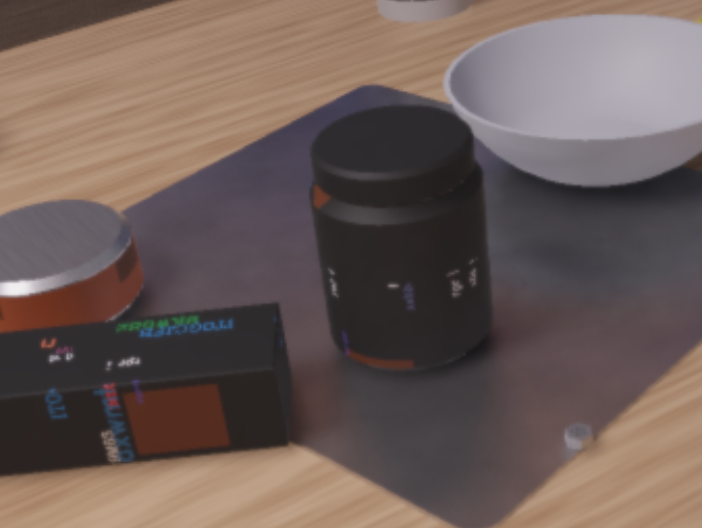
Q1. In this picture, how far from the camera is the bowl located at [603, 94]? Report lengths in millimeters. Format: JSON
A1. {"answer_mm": 719}

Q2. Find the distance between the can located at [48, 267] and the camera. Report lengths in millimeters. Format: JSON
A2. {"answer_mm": 574}

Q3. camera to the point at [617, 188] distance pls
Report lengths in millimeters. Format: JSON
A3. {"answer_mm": 646}

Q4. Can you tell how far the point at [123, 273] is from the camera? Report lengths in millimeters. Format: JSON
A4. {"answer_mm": 589}

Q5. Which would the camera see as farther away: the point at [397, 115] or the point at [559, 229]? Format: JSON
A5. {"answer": "point at [559, 229]"}

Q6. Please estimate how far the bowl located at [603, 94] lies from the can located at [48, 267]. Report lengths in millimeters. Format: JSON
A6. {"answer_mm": 329}

